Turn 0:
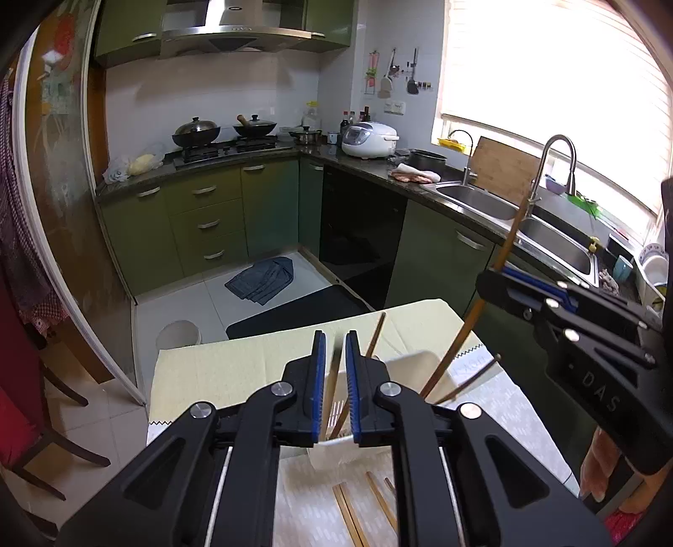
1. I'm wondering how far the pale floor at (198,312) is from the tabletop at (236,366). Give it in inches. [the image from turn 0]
Around 48.1 inches.
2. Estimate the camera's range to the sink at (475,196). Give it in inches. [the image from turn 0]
Around 40.9 inches.
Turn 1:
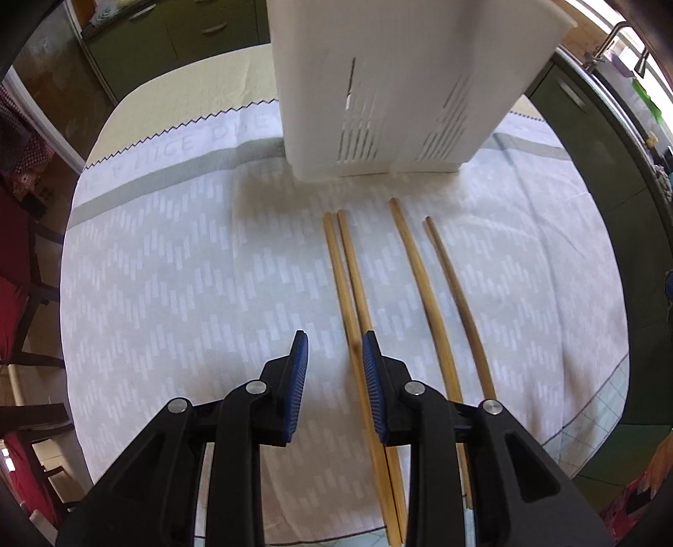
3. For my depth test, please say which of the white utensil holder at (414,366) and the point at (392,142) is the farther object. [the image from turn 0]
The point at (392,142).
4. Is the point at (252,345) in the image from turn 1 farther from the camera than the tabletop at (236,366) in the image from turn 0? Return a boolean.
False
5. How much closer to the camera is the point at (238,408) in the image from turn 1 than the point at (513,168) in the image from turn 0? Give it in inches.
35.8 inches.
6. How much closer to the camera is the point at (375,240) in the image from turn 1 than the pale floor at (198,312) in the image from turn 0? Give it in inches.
48.9 inches.
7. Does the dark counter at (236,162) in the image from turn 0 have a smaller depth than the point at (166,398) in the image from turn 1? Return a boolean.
False
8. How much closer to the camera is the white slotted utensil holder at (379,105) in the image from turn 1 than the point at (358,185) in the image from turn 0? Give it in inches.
42.7 inches.
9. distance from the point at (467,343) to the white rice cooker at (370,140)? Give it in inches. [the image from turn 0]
Around 46.9 inches.
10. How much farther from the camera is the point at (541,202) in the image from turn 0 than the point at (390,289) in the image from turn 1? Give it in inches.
30.3 inches.
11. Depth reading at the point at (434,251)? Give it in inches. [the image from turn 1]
Around 6.3 inches.
